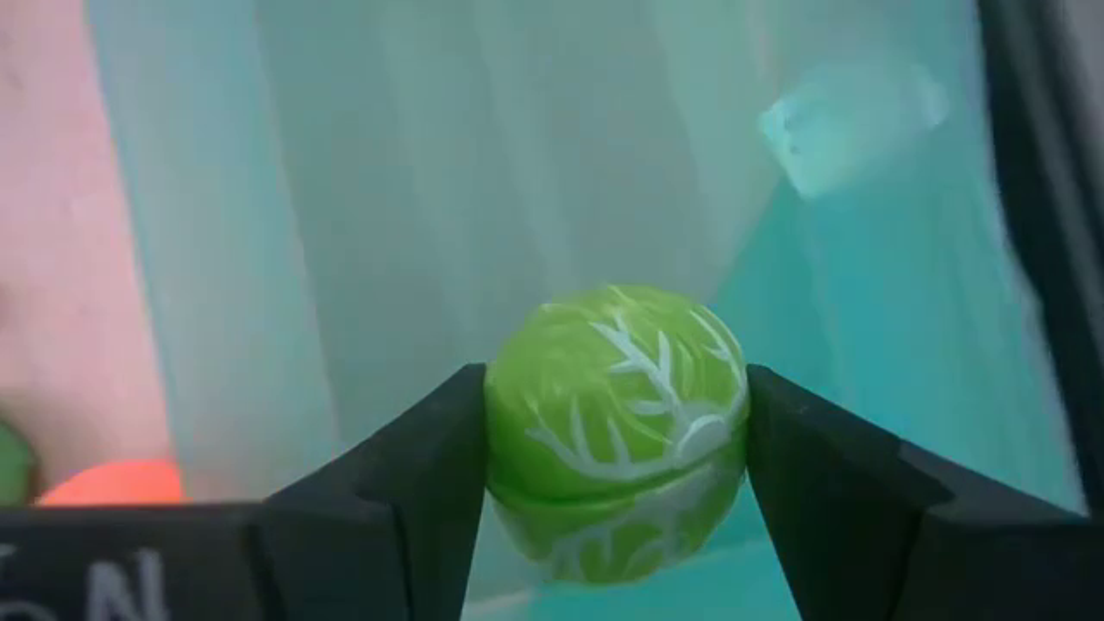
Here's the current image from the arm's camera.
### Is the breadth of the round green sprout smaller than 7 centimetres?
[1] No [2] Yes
2

